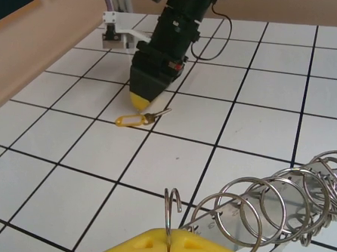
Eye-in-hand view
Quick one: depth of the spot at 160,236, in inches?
It's about 3.3 inches away.
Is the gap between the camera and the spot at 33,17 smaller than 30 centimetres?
Nope.
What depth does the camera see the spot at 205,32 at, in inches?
Roughly 26.0 inches from the viewpoint.
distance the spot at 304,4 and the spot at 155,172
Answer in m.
About 0.551 metres, straight-line.
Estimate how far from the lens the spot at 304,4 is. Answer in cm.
Looks like 68.3 centimetres.
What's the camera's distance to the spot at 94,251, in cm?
31.7 centimetres.
